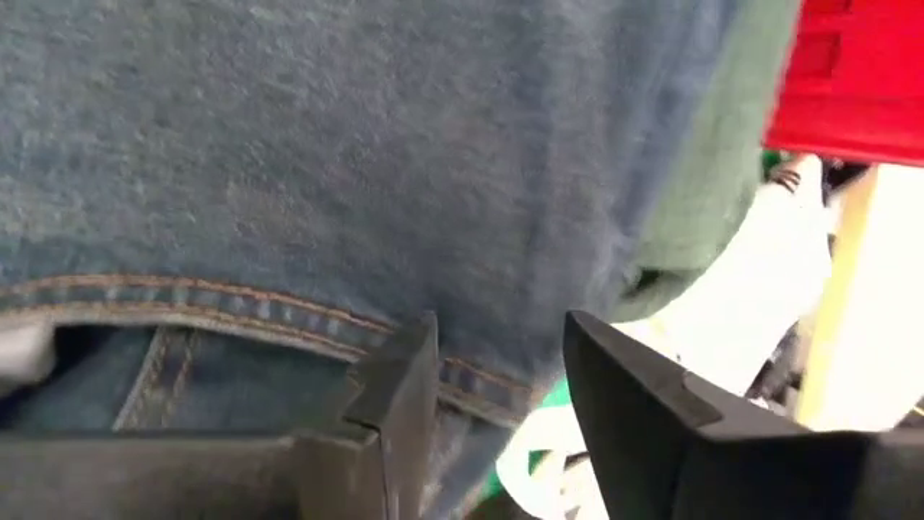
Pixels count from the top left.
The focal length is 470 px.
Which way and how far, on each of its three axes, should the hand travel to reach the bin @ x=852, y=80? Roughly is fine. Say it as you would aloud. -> Right: eight inches; up: two inches; forward: seven inches.
